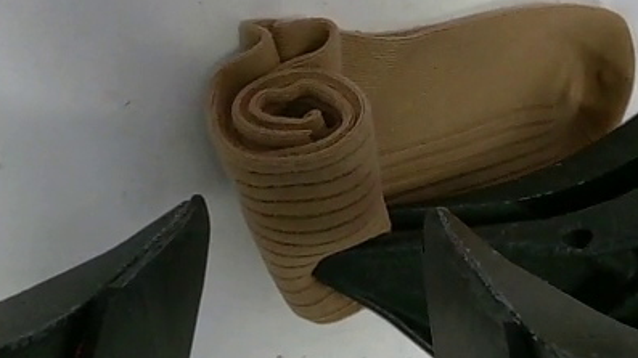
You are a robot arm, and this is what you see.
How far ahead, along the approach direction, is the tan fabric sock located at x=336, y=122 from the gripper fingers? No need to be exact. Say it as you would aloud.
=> Four centimetres.
